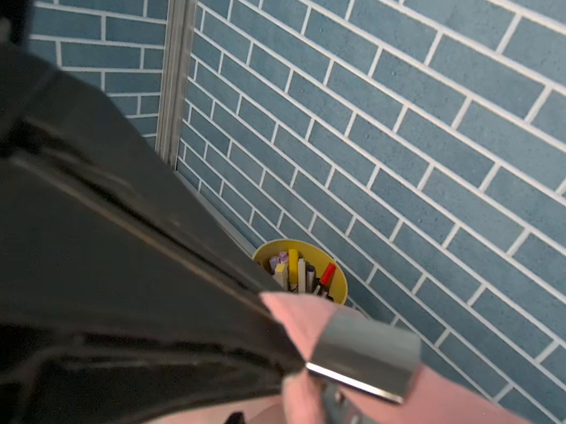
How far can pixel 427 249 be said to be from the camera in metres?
0.457

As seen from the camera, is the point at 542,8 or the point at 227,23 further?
the point at 227,23

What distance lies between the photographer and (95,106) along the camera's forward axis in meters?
0.071

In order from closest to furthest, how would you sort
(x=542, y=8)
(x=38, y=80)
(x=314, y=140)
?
(x=38, y=80)
(x=542, y=8)
(x=314, y=140)

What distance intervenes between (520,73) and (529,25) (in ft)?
0.137

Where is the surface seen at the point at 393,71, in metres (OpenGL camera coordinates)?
(0.139, 0.162, -0.436)

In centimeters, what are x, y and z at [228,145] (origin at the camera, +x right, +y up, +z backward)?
(-9.6, 11.4, -68.9)

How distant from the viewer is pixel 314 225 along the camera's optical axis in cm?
58.9

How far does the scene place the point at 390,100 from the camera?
44.7 cm

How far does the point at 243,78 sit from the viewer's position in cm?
62.1

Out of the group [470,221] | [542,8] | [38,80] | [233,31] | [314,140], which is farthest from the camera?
[233,31]

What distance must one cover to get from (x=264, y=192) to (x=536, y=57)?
1.443ft

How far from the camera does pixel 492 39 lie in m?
0.357

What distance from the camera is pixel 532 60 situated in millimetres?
336

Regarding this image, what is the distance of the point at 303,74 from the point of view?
1.743ft

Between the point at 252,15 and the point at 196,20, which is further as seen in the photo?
the point at 196,20

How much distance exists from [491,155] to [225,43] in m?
0.462

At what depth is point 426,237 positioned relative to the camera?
1.486 feet

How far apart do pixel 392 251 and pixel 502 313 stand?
0.153 m

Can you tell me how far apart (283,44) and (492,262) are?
1.326ft

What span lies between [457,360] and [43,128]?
1.728ft

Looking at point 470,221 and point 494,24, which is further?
point 470,221

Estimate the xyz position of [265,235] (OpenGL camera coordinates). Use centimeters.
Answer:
(-2.7, -4.1, -67.9)
